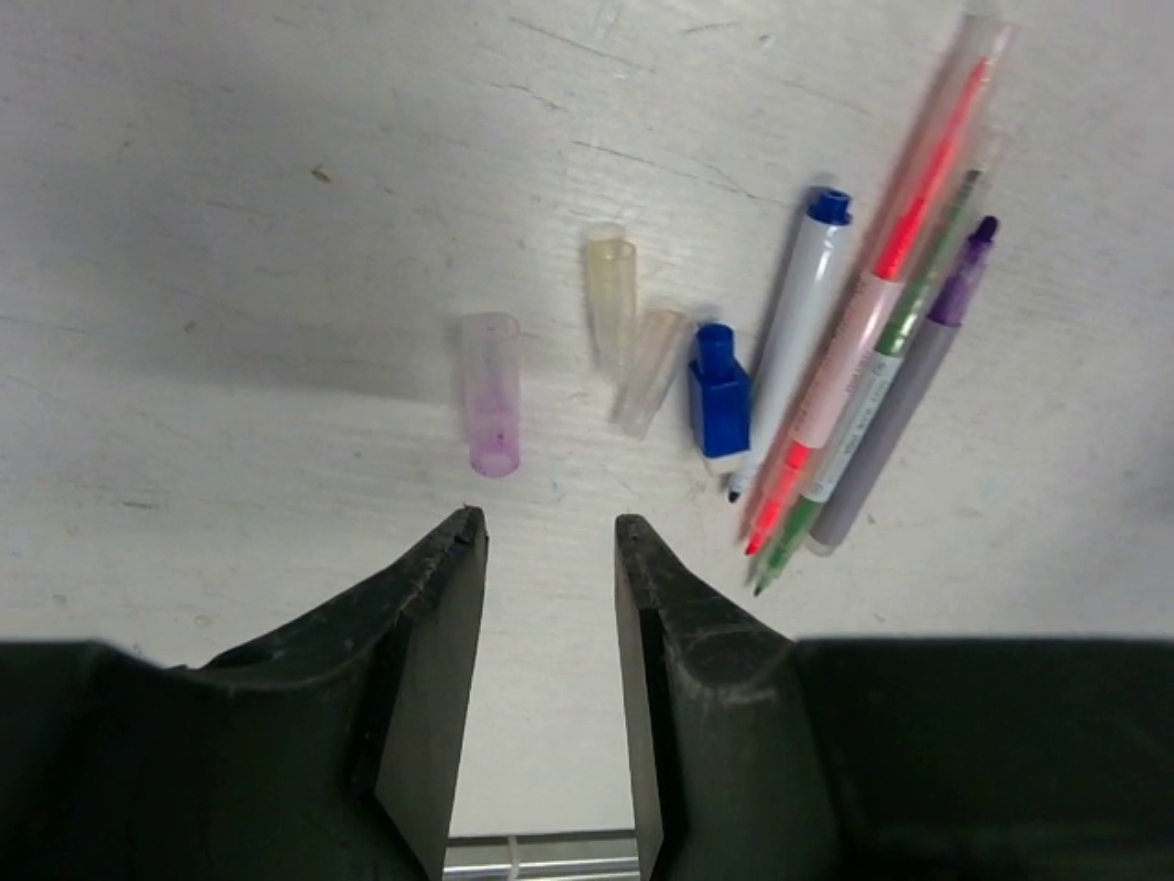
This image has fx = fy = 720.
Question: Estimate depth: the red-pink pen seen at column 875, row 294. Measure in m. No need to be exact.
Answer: 0.17

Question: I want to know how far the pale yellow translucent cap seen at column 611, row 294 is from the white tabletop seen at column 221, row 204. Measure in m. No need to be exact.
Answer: 0.08

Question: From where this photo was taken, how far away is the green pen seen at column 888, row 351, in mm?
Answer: 178

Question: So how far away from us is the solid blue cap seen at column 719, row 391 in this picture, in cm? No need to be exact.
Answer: 17

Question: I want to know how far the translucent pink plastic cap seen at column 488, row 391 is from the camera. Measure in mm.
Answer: 173

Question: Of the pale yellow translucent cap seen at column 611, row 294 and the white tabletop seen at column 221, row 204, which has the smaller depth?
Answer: white tabletop

